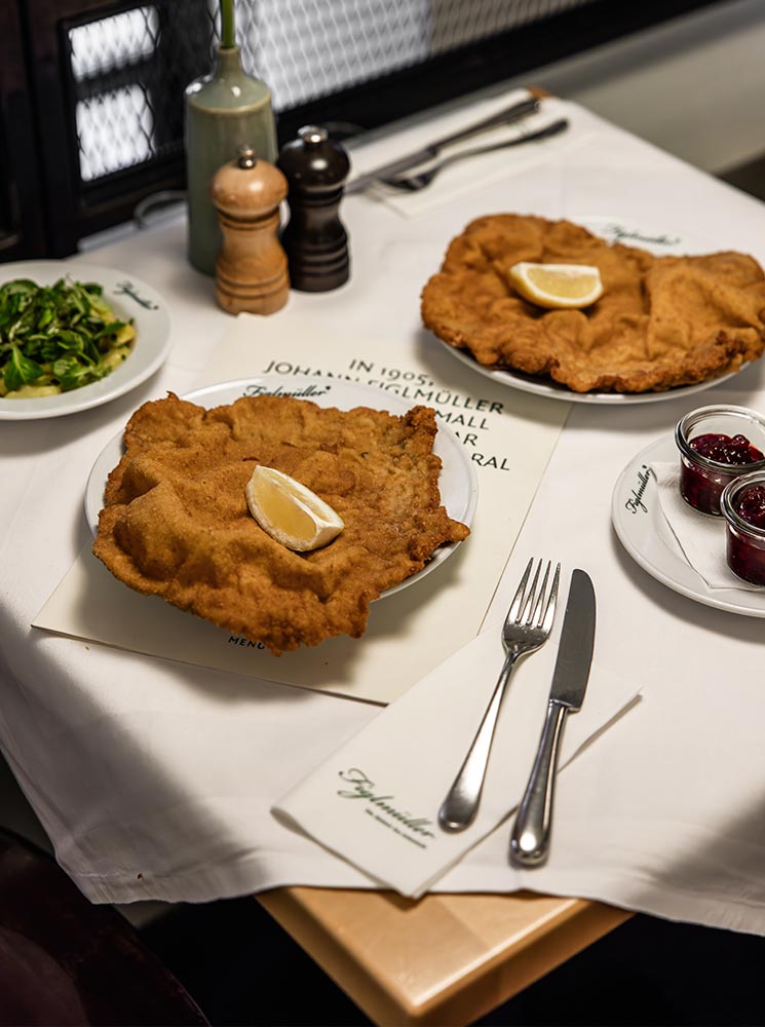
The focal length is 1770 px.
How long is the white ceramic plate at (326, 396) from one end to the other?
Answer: approx. 22.7 cm
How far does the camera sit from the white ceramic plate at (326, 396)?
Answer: approx. 116.4 cm
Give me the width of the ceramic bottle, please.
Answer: approx. 6.7 cm
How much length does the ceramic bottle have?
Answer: approx. 16.1 cm
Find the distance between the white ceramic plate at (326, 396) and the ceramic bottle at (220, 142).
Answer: approx. 23.2 cm
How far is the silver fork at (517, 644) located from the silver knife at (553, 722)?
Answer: approx. 6.2 cm
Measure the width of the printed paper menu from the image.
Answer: approx. 23.3 cm
